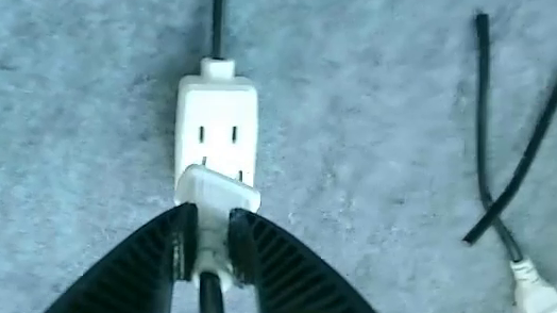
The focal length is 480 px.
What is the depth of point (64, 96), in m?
0.177
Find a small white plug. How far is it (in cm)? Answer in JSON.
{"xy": [539, 302], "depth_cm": 25.3}
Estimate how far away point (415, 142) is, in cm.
21.5
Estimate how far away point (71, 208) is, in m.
0.193
